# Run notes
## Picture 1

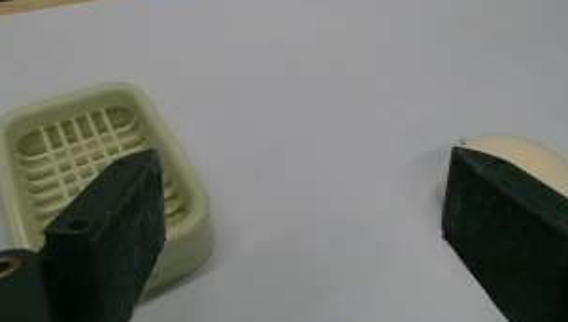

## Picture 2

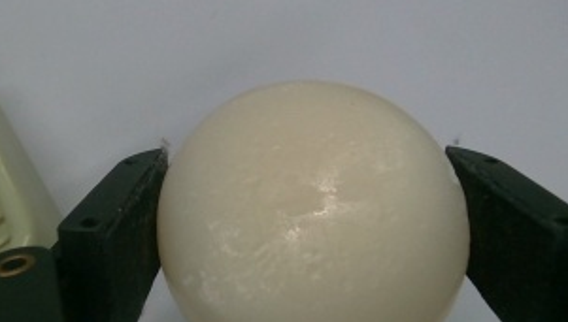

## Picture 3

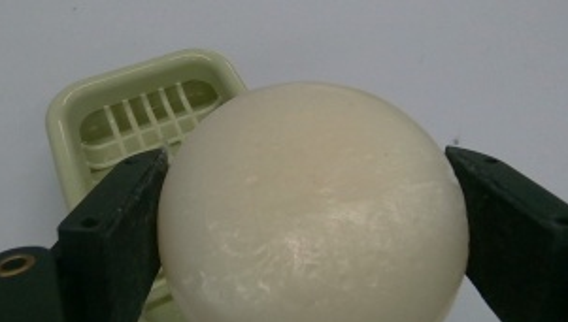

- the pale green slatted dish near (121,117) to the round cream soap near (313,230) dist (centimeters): 14.6
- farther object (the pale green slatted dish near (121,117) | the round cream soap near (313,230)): pale green slatted dish
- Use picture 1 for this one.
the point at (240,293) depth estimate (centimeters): 19.5
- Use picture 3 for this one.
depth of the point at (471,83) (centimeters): 24.2
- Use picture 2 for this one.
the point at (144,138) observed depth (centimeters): 18.3
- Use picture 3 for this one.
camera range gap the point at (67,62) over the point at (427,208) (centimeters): 14.1
